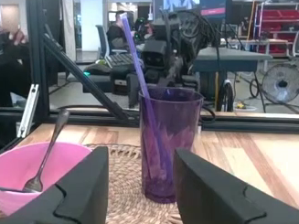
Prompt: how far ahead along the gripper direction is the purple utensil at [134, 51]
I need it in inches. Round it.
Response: 11

